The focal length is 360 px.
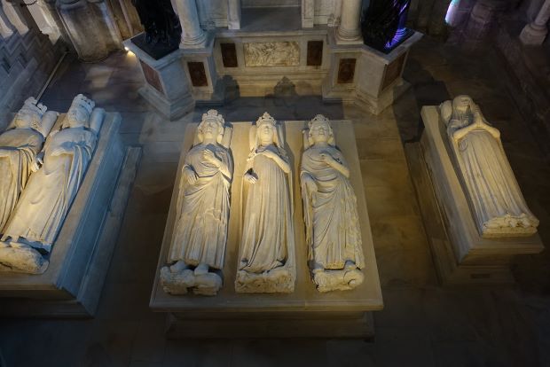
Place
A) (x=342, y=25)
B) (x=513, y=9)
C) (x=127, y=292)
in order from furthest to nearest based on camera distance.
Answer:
(x=513, y=9)
(x=342, y=25)
(x=127, y=292)

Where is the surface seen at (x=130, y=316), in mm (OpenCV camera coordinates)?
(-1713, 1576, 4320)

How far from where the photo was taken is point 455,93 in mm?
6500

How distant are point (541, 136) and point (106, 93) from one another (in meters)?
7.47

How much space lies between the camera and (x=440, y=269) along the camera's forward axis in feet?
14.5

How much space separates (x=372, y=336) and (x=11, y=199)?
440cm

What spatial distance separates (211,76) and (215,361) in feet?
14.6

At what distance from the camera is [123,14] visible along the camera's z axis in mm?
7230

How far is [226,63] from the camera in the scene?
653cm

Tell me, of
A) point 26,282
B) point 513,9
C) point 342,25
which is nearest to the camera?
point 26,282

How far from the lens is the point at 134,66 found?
7242mm

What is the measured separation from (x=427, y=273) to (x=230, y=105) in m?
4.21

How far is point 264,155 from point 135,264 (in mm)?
2225

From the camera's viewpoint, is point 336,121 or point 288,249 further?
point 336,121

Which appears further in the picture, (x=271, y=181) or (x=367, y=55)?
(x=367, y=55)

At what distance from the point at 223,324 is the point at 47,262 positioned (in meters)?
1.96

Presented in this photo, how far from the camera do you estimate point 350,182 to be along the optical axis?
4.33m

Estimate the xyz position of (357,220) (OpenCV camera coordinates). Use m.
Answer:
(0.87, 0.39, 3.84)

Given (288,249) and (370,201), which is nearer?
(288,249)

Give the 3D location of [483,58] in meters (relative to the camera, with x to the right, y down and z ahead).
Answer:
(4.02, -2.40, 7.00)

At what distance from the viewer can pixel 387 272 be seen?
14.9 feet

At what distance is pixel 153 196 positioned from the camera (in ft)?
17.5

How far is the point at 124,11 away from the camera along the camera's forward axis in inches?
282
